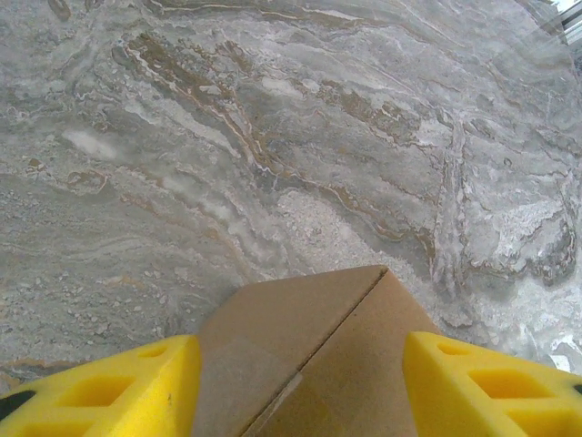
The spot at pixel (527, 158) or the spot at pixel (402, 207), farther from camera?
The spot at pixel (527, 158) is deeper.

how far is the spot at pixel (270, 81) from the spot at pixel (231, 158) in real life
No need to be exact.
Close to 3 inches.

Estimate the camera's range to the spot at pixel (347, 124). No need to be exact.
I'd estimate 13 inches.

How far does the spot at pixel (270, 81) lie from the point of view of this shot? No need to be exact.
Its depth is about 12 inches.

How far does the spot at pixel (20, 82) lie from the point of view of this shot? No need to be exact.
Roughly 9 inches from the viewpoint.

